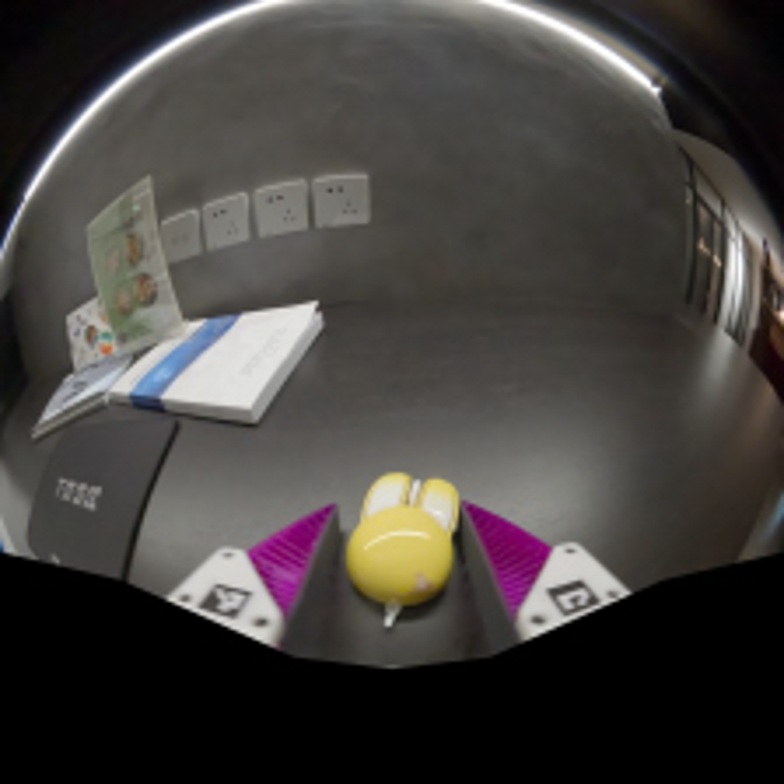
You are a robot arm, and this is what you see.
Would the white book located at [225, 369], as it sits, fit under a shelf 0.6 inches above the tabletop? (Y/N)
N
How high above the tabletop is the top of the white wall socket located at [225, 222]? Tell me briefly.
It reaches 9.0 inches.
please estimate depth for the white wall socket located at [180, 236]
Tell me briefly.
Roughly 15.7 inches from the viewpoint.
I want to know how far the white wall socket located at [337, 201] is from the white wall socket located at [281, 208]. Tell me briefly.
I'd say 3.7 inches.
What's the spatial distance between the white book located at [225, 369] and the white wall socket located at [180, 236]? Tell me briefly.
It comes to 13.0 inches.
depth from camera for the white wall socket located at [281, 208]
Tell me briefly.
16.3 inches or so.
